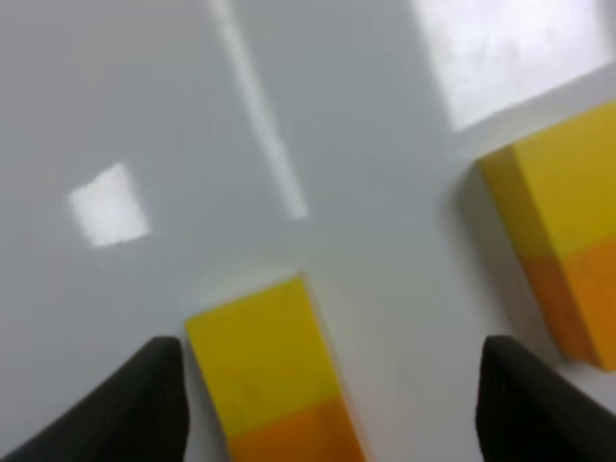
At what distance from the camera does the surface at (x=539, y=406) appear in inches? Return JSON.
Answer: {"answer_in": 3.5}
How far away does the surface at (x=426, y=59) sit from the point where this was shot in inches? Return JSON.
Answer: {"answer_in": 7.1}
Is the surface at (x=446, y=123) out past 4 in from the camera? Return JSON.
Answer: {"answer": true}
